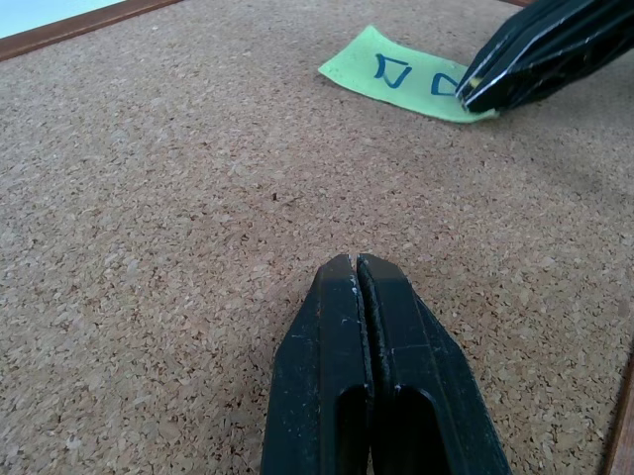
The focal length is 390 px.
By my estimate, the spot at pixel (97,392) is 3.4 inches from the camera.
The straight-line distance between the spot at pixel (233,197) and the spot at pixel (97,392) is 2.6 inches.
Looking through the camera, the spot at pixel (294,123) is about 5.9 inches away.
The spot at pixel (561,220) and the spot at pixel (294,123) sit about 3.9 inches from each other.
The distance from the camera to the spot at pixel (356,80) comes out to 6.7 inches.
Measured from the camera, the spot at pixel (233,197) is 4.9 inches away.
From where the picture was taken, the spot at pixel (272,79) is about 6.7 inches away.
